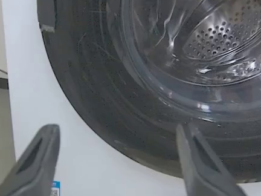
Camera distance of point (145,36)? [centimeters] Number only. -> 41.8
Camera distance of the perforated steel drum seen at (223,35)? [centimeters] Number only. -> 42.9
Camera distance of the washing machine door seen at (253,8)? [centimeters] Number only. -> 40.7
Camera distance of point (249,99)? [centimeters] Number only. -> 46.0
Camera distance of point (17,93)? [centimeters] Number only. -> 44.5
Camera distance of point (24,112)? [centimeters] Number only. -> 46.2
